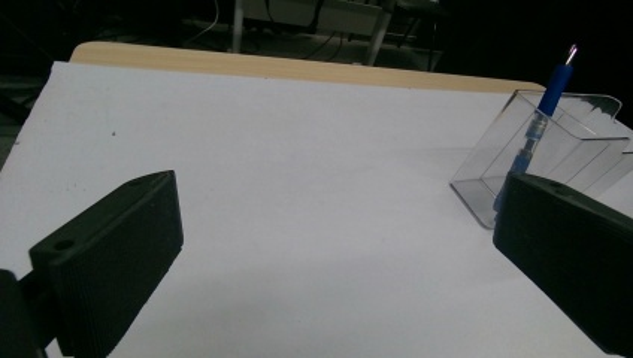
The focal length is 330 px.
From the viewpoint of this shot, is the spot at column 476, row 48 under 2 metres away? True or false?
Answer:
true
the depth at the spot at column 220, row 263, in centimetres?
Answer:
It's roughly 20.3 centimetres from the lens.
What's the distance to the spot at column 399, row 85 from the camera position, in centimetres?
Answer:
Maybe 49.6 centimetres.
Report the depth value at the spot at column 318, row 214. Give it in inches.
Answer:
Its depth is about 9.9 inches.
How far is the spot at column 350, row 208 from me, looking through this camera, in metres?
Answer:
Maybe 0.262 metres.
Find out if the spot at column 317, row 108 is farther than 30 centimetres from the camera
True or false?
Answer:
true
